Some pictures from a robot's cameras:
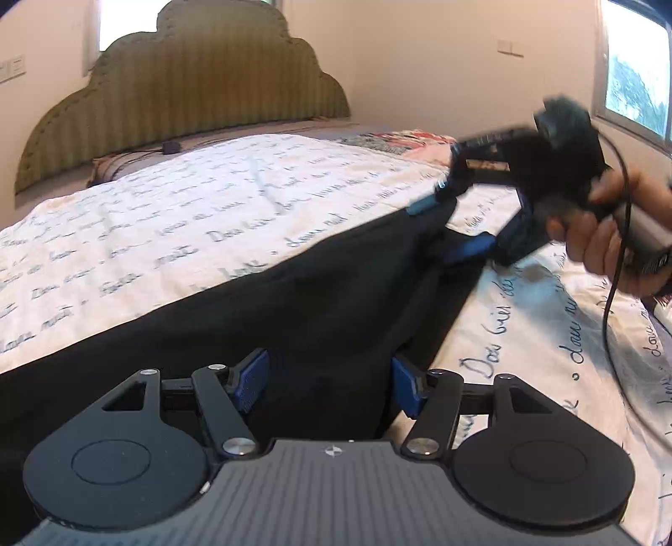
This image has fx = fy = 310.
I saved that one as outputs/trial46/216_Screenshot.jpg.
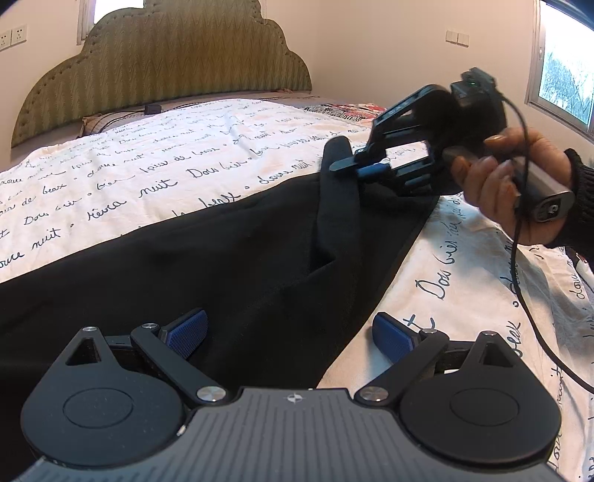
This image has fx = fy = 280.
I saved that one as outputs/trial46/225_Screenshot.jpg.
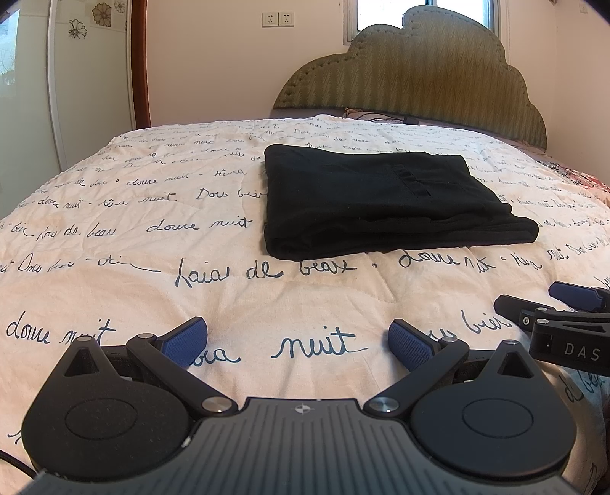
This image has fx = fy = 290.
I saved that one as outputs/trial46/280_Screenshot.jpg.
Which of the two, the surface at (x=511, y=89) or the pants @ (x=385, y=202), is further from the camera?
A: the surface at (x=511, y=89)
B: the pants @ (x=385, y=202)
A
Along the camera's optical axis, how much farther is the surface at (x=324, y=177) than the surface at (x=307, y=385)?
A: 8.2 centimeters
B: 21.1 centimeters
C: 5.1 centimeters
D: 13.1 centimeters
D
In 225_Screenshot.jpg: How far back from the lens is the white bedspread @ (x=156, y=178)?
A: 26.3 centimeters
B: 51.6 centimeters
A
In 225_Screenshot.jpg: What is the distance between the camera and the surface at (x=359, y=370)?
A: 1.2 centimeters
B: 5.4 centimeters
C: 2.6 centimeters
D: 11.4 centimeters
D
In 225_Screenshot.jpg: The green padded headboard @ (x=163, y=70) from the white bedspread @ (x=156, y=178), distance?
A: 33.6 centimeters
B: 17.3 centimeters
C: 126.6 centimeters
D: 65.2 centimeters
C
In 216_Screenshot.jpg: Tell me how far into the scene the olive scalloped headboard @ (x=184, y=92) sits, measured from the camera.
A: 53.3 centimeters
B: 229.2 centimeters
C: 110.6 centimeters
C
